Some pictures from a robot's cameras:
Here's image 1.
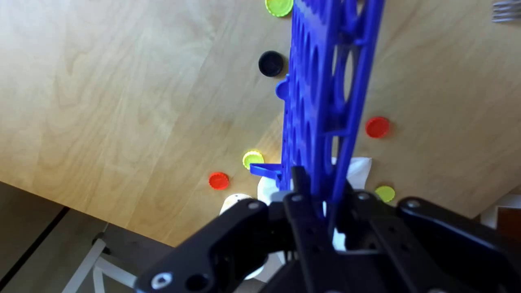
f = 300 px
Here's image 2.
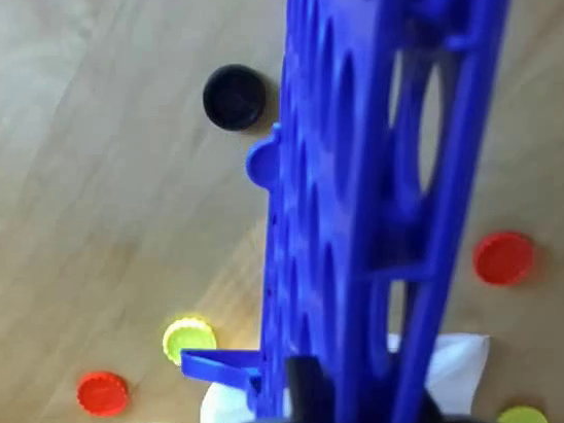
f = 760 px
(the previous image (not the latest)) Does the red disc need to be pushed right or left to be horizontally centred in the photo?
left
